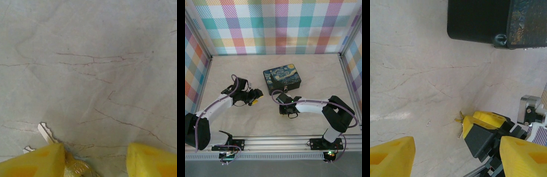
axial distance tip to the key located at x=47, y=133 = 8 mm.
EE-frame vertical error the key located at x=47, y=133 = Up: 4 mm.
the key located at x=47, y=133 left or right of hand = Left.
